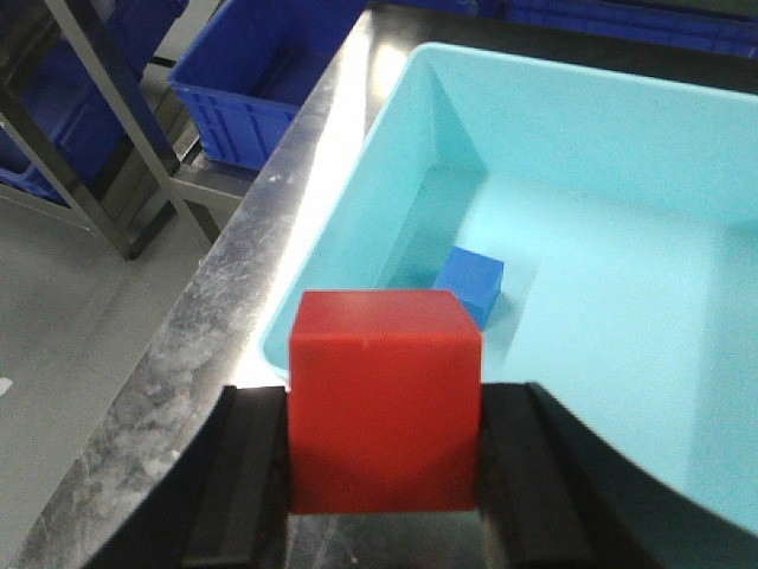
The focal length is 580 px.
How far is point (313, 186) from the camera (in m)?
0.442
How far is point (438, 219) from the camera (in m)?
0.421
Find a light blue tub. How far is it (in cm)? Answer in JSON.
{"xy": [616, 153], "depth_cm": 38.0}
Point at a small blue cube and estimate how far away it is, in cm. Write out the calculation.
Pixel: (471, 282)
Edges: (439, 272), (497, 297)
Size in the image = √((497 - 439)² + (297 - 272)²) = 63 px
Real size ≈ 3.8 cm
Distance from the camera = focal length × real size / size in the image = 580 × 3.8 / 63 = 35.0 cm
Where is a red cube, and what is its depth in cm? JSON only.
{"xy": [385, 397], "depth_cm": 10.2}
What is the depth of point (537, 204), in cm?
41.8
